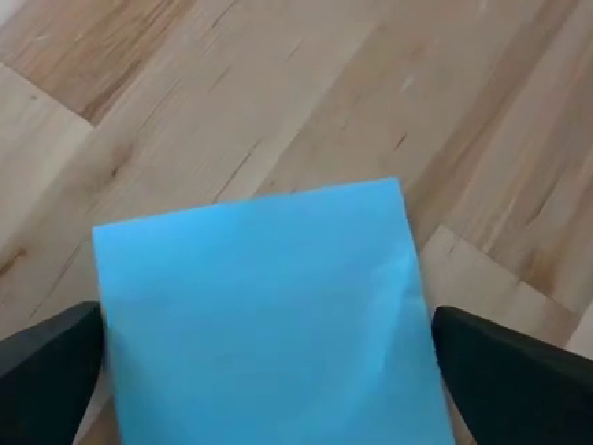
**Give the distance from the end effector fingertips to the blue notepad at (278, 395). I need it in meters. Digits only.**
0.020

